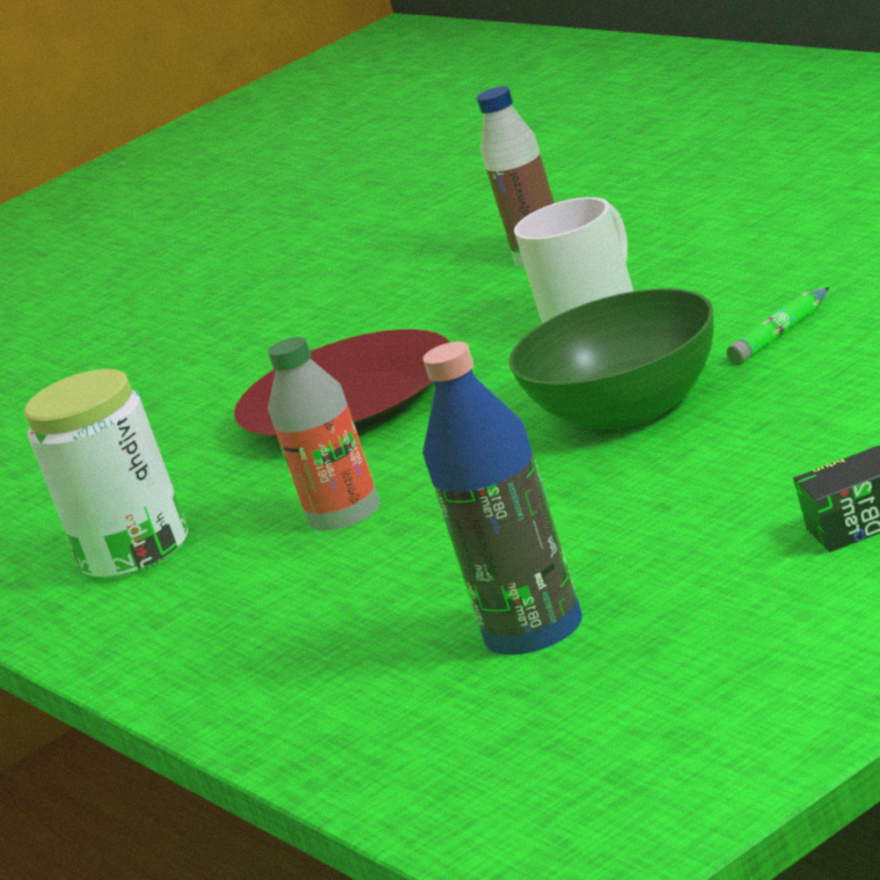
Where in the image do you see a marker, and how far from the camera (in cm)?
(775, 326), 217.5 cm

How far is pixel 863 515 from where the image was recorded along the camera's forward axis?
183.5cm

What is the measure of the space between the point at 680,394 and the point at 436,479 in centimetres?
34.9

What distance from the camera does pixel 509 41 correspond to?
10.402ft

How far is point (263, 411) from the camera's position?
7.639 ft

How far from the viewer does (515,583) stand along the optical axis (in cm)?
181.5

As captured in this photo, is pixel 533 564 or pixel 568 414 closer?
pixel 533 564

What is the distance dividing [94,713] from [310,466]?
26.1cm

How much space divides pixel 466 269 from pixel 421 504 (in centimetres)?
48.1

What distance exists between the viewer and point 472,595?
1839 millimetres

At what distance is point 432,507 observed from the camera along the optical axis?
2.088 metres

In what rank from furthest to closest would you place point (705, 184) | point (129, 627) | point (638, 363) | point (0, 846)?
1. point (0, 846)
2. point (705, 184)
3. point (638, 363)
4. point (129, 627)

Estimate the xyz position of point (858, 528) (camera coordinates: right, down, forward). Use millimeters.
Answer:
(276, 58, 1837)

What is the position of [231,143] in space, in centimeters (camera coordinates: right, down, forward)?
(-23.4, -33.2, 312.6)

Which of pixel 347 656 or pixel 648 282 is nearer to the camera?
pixel 347 656

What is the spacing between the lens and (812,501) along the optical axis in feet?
6.009

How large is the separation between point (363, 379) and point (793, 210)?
0.407 meters

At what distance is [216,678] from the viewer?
1.936 metres
